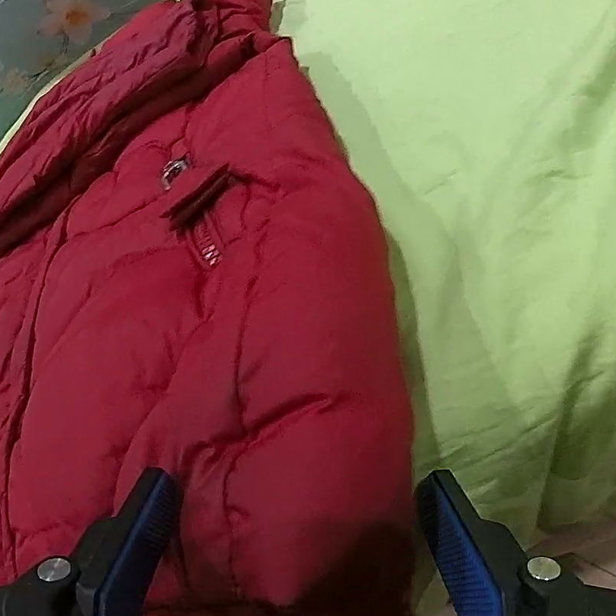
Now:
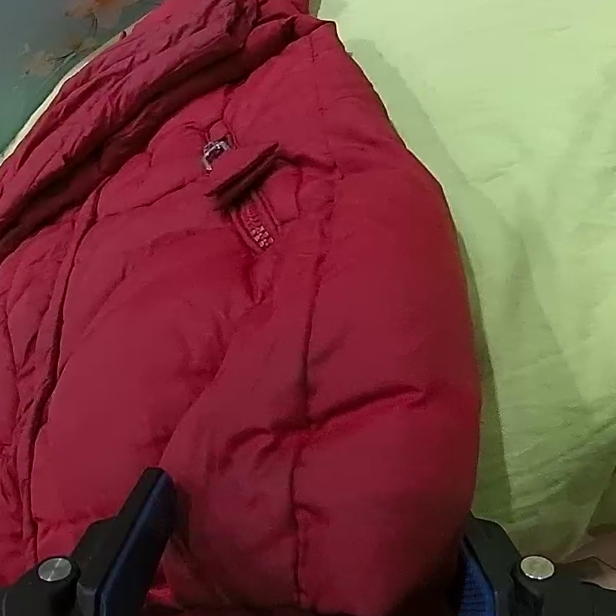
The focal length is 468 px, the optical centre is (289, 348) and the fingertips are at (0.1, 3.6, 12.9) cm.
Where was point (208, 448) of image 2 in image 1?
[169, 457]
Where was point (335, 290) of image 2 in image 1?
[264, 309]
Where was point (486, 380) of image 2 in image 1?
[417, 385]
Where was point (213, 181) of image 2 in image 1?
[169, 202]
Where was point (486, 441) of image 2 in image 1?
[418, 442]
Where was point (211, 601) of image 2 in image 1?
[176, 602]
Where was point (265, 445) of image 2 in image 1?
[210, 455]
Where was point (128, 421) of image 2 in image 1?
[92, 435]
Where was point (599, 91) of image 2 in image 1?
[542, 96]
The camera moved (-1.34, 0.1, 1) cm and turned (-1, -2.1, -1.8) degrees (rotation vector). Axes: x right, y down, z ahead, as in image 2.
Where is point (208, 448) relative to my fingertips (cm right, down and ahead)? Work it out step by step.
In image 1: (169, 457)
Lens distortion: too large to triangulate
Depth by eye ≈ 11.7 cm
Right of the camera = (x - centre x) * depth / focal length = (208 - 289) * 11.7 / 468 = -2.0 cm
Down from the camera = (y - centre y) * depth / focal length = (448 - 348) * 11.7 / 468 = 2.5 cm
Offset = (right, down, depth) - fingertips = (-2.0, 2.5, 11.7) - (0.1, 3.6, 12.9) = (-2.1, -1.1, -1.2) cm
Between the fingers? maybe
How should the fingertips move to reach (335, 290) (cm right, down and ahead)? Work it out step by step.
In image 1: (264, 309)
Lens distortion: small
Without the rotation = (264, 309) rotated by (1, 2.1, 1.8) degrees = (283, 300)
Disparity in x = 283 - 335 = -52 px
Pixels from centre = 283 - 289 = -6 px
Depth = (focal length * move right - pixels from centre * move ahead) / disparity = (468 * (-1.34) - (-6) * 1) / (-52) = (-627.12 - (-6)) / (-52) = -621.12 / (-52) = 11.9 cm
Right of the camera = (x - centre x) * depth / focal length = (335 - 289) * 11.9 / 468 = 1.2 cm
Down from the camera = (y - centre y) * depth / focal length = (290 - 348) * 11.9 / 468 = -1.5 cm
Offset = (right, down, depth) - fingertips = (1.2, -1.5, 11.9) - (0.1, 3.6, 12.9) = (1.1, -5.1, -1.0) cm
Between the fingers? no
